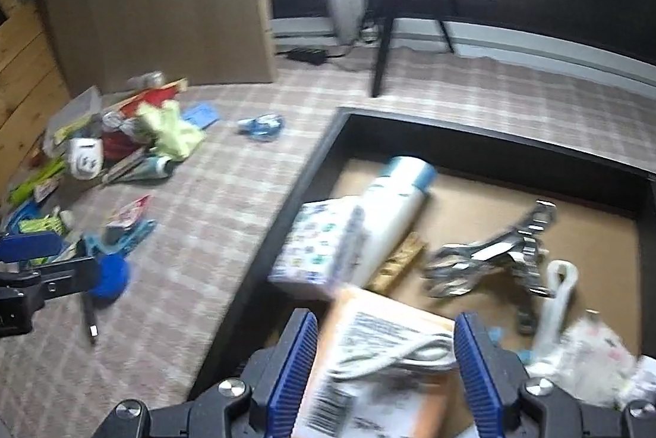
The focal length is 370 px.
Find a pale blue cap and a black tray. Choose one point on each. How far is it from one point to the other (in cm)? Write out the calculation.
Pale blue cap: pixel (411, 171), depth ≈ 30.8 cm
Black tray: pixel (467, 152), depth ≈ 32.7 cm
Gap in the image plane ≈ 5.7 cm
Depth gap = 32.7 - 30.8 = 1.9 cm
Straight-line distance = sqrt(gap in the image plane^2 + depth gap^2) = sqrt(5.7^2 + 1.9^2) = 6.0 cm
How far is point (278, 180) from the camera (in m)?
0.356
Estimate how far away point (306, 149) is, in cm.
37.8
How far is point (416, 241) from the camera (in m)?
0.292
